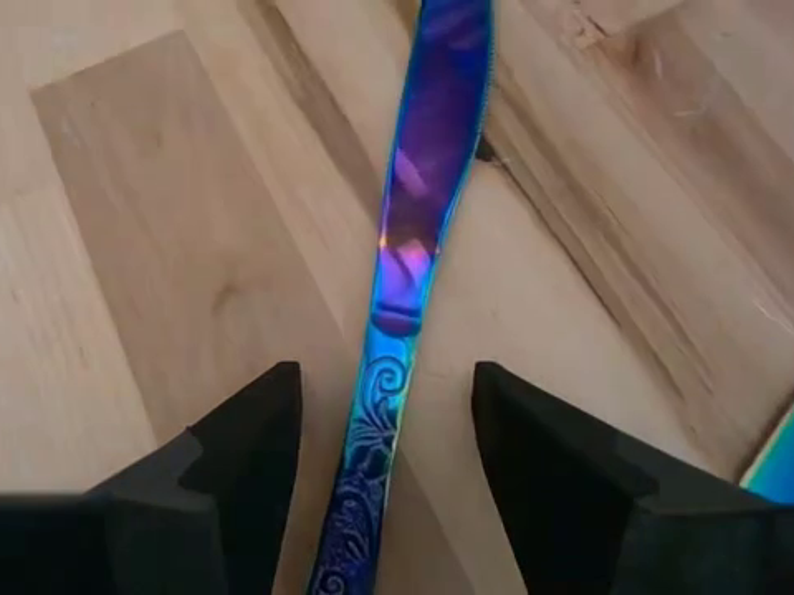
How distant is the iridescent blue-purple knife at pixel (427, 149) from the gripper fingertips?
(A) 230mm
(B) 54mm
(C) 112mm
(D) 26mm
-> (B) 54mm
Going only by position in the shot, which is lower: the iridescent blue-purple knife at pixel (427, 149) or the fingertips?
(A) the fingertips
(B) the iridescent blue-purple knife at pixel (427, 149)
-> (A) the fingertips
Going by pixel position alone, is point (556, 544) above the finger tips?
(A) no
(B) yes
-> (A) no
